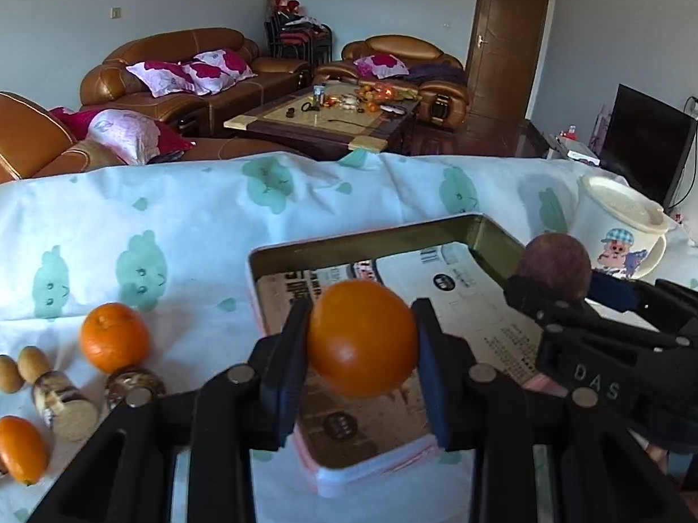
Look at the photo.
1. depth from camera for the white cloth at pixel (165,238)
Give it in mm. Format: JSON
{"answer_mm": 236}
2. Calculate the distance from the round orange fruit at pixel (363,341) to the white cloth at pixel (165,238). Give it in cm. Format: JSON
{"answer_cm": 20.8}
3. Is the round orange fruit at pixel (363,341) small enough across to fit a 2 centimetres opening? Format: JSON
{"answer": false}
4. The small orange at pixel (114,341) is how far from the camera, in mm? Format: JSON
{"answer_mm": 155}
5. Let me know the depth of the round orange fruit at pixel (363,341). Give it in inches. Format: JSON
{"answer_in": 3.7}
